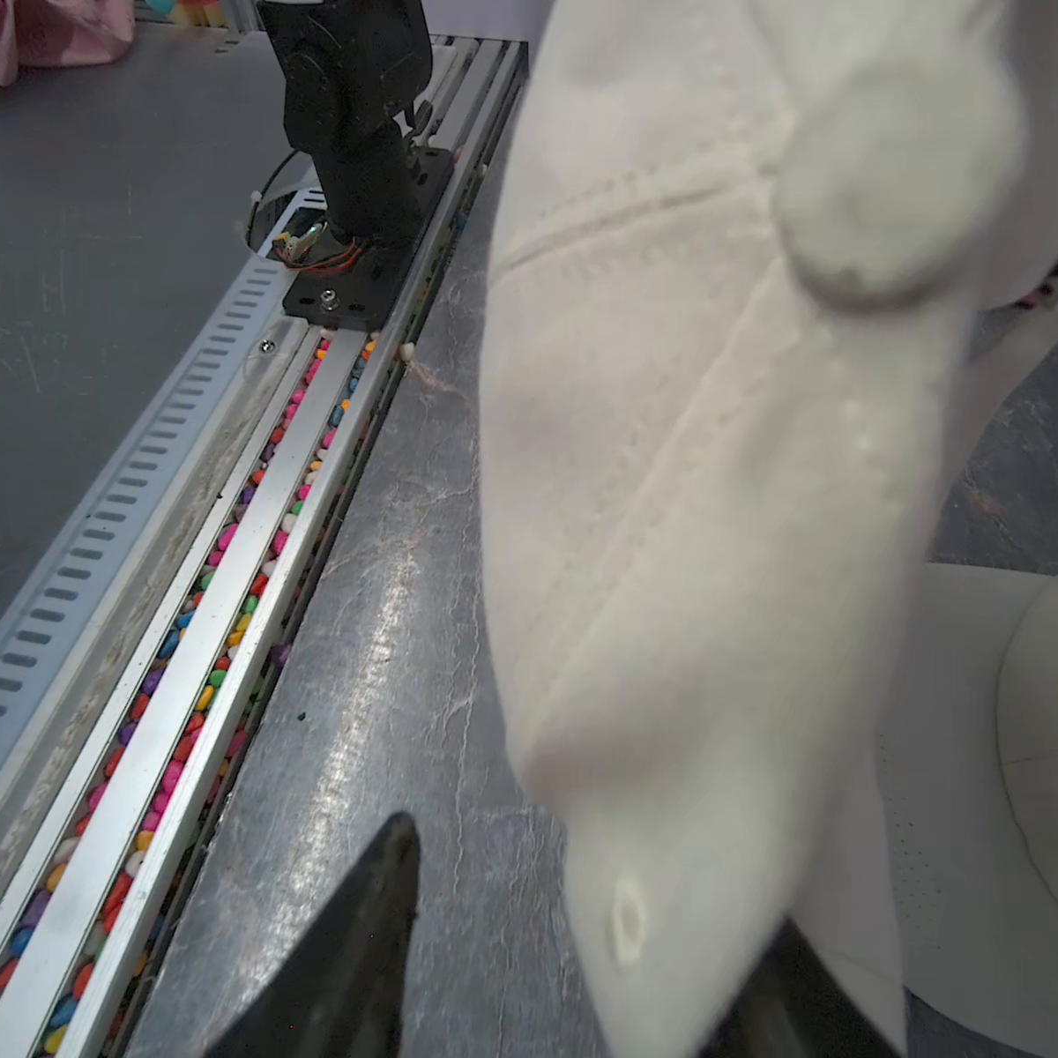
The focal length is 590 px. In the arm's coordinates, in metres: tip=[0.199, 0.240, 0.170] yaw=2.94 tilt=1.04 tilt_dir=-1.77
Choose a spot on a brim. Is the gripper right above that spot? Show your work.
Brim: pixel (956, 920)
Spot straight below the gripper: (549, 896)
Error right in the picture ~ 0.156 m
Error up in the picture ~ -0.007 m
Picture right, in the arm's axes = (cos(yaw), sin(yaw)) = (cos(2.94), sin(2.94)) = (-0.980, 0.200)
Picture up, in the arm's axes = (-sin(yaw), cos(yaw)) = (-0.200, -0.980)
Move = error right * picture right + error up * picture up = 0.156 * (-0.980, 0.200) + (-0.007) * (-0.200, -0.980) = (-0.151, 0.038) m
Target = tip + move = (0.199, 0.240) + (-0.151, 0.038) = (0.048, 0.278) m
Distance to move = sqrt((-0.151)**2 + 0.038**2) = 0.156 m
Lined up (within 0.02 m)? 0.156 >= 0.02, so no
